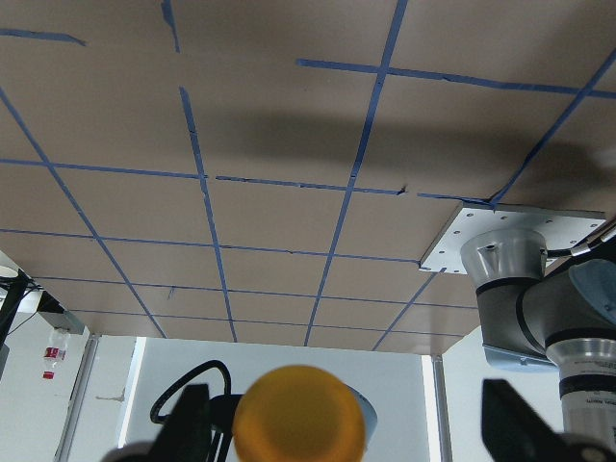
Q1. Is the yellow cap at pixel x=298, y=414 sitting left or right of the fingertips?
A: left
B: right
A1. A

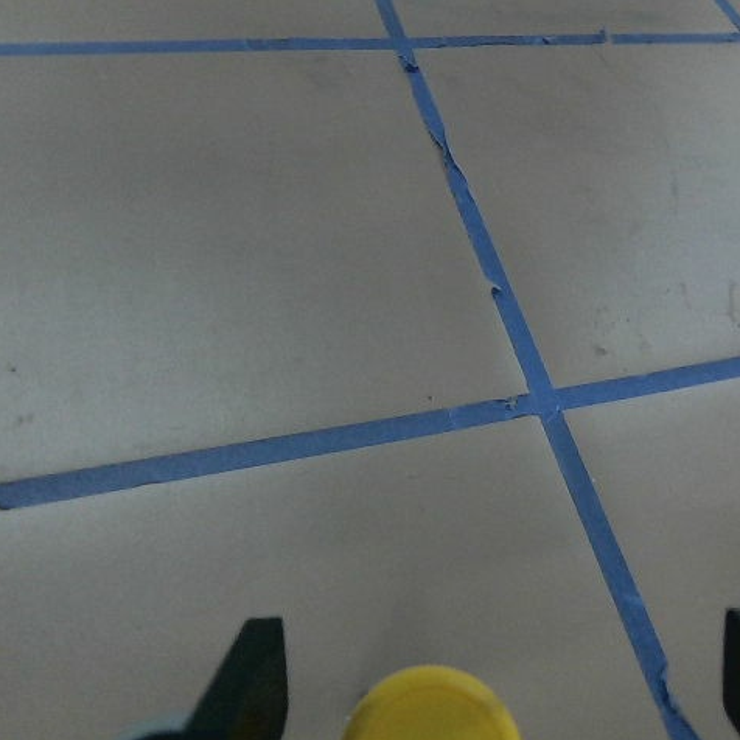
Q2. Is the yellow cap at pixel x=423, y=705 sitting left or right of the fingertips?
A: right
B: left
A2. B

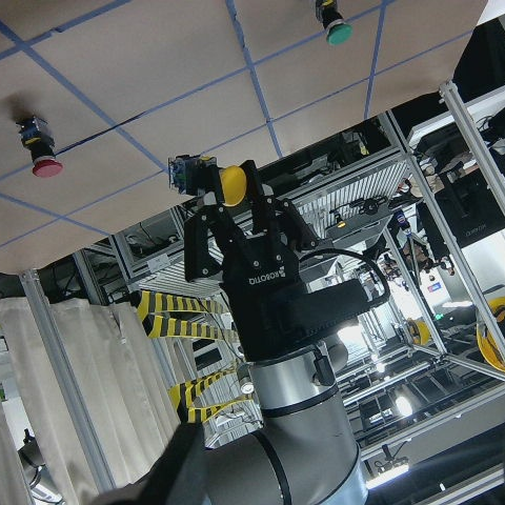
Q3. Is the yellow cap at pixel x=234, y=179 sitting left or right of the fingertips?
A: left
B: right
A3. A

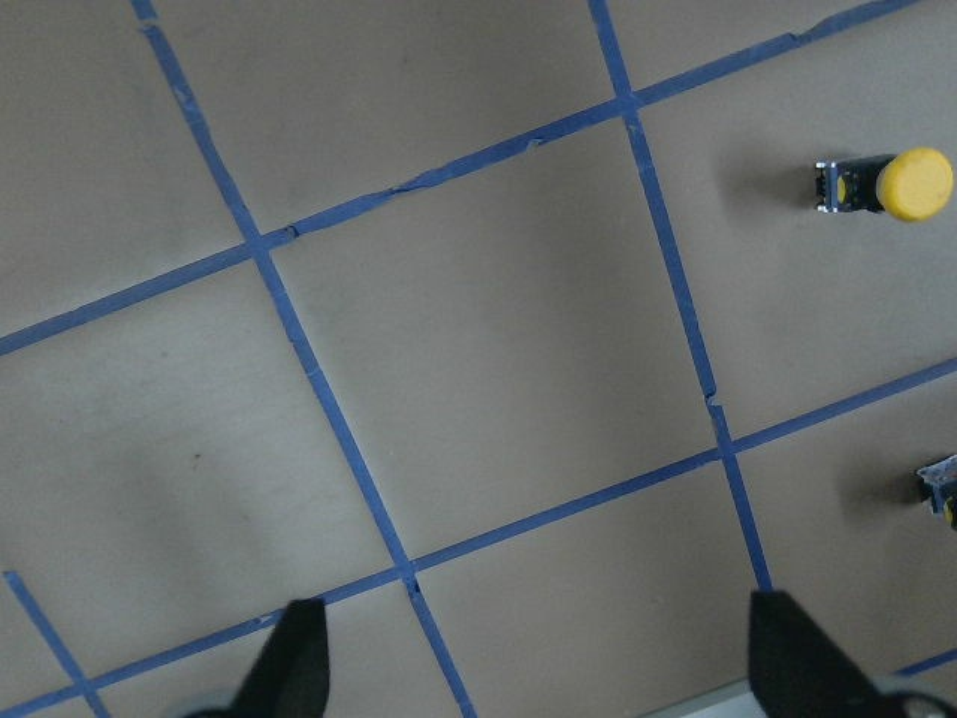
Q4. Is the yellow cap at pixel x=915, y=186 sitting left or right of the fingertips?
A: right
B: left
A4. A

